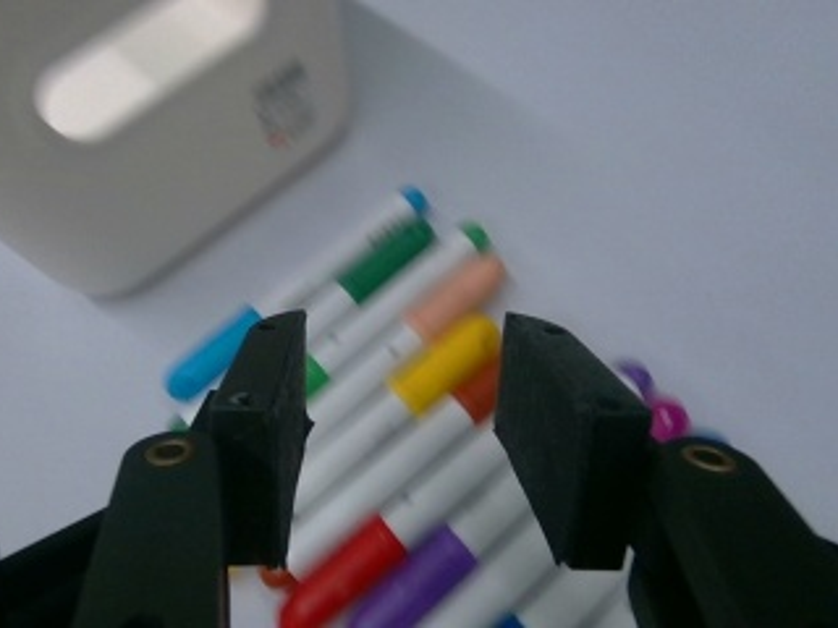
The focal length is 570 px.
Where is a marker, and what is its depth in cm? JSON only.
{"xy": [208, 359], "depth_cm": 22.7}
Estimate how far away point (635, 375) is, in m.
0.202
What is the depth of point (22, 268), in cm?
28.2
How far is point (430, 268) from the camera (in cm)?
23.3
